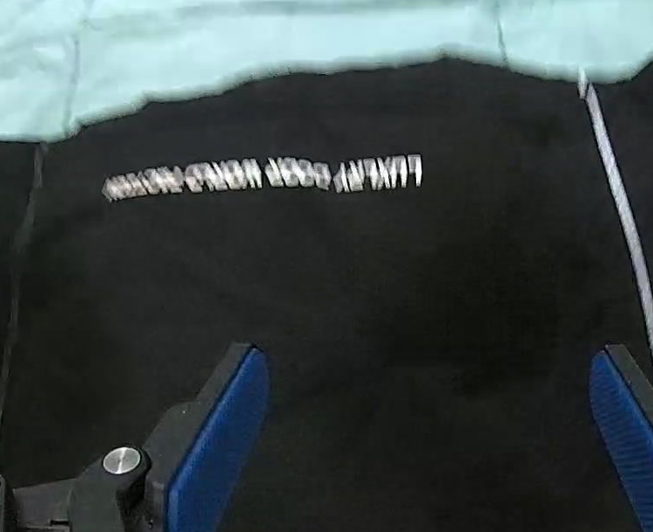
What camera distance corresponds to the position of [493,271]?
263 millimetres

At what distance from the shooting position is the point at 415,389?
0.27 meters

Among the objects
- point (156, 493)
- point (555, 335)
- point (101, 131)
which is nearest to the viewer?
point (156, 493)

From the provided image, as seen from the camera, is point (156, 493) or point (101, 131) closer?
point (156, 493)

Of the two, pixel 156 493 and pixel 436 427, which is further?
pixel 436 427

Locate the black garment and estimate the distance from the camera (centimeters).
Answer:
[350, 326], 27.3 centimeters

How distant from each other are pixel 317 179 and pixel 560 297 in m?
0.14

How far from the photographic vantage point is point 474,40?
0.37 m

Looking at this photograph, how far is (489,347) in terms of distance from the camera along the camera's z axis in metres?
0.27

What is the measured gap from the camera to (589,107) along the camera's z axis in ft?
0.97

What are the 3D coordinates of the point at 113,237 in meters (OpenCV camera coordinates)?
(-0.131, -0.014, 0.310)

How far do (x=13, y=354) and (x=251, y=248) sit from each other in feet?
0.66

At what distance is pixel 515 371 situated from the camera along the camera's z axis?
266 mm

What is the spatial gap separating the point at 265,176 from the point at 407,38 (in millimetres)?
185

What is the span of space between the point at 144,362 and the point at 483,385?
18.7 centimetres

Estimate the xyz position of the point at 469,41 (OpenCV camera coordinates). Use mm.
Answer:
(105, -170, 372)

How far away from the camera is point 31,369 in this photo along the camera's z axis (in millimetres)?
318

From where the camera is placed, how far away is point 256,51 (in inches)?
16.22
